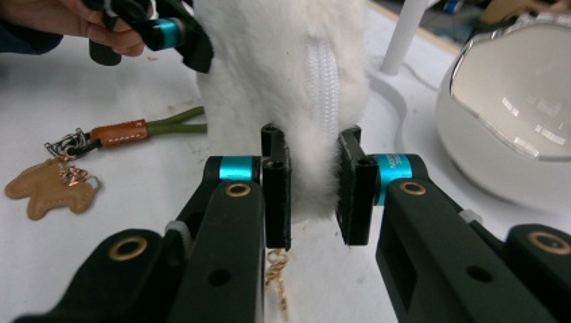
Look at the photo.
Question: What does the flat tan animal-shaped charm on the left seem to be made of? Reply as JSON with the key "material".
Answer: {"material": "leather"}

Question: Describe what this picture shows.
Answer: Black gripper jaws hold a furry white item with a zipper above a white table, with a tan charm and a green cord on the left and a glossy white bowl on the right.

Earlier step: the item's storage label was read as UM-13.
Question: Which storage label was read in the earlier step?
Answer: The storage label was UM-13.

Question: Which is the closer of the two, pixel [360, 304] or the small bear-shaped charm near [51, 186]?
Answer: pixel [360, 304]

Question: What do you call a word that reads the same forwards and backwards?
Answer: A palindrome

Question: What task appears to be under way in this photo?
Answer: Gripping a fluffy white zippered item

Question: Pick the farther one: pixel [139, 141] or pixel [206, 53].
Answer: pixel [139, 141]

